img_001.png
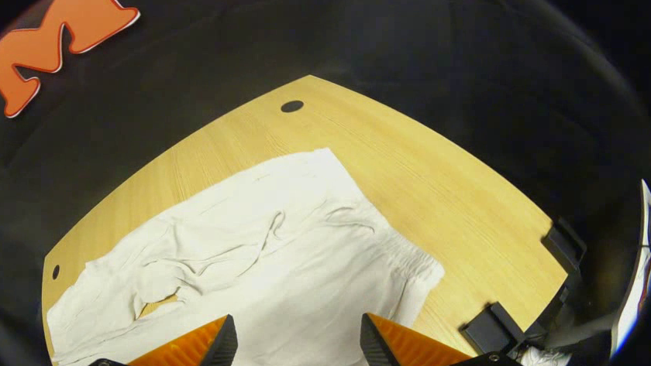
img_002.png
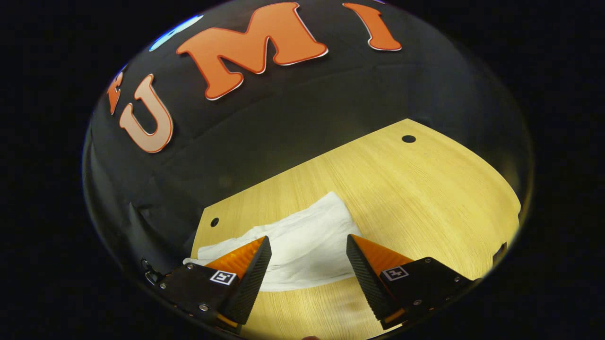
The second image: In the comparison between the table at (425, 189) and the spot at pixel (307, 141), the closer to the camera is the table at (425, 189).
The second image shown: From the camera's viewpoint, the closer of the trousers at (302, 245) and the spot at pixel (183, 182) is the trousers at (302, 245).
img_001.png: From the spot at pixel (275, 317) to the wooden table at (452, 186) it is 32.5 centimetres.
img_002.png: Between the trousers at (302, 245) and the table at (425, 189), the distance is 36.0 centimetres.
